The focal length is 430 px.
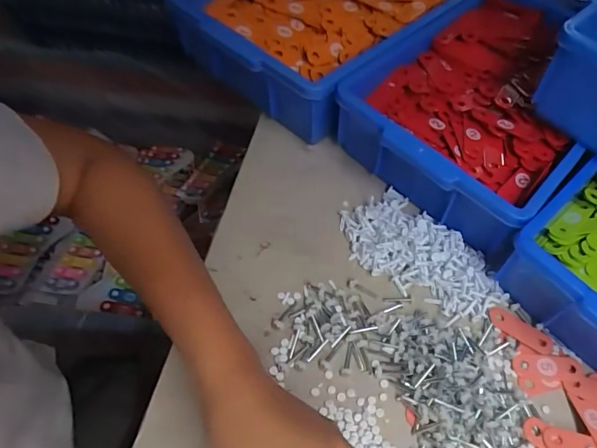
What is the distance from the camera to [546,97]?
411mm

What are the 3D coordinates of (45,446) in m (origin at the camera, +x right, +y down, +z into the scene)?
(-0.195, 0.177, 0.371)

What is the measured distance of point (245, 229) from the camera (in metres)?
0.47

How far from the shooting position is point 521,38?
1.664 feet

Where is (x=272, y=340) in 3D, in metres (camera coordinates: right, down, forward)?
(-0.022, 0.111, 0.410)

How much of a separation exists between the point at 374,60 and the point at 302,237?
0.21m

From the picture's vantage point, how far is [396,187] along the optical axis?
0.50 meters

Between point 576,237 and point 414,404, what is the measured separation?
0.25 metres

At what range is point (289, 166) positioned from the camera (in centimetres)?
53.0

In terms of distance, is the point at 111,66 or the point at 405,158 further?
the point at 111,66

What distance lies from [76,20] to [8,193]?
38.70 inches

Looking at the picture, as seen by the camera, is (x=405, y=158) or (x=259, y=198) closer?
(x=405, y=158)

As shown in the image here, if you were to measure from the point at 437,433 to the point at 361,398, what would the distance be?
7.1 centimetres

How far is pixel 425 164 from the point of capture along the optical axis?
15.73 inches

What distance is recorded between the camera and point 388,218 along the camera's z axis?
466 mm

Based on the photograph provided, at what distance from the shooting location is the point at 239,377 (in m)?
0.29

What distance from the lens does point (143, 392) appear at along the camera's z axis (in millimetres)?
453

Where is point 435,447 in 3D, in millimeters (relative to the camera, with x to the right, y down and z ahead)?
(119, 193, 348)

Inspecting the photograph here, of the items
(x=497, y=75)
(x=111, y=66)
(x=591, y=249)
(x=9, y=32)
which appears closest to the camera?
(x=591, y=249)

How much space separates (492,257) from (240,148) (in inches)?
31.67

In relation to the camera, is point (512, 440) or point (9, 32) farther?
point (9, 32)

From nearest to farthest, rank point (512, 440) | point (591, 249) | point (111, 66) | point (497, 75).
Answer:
point (512, 440) → point (591, 249) → point (497, 75) → point (111, 66)

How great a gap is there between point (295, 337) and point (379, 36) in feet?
1.21
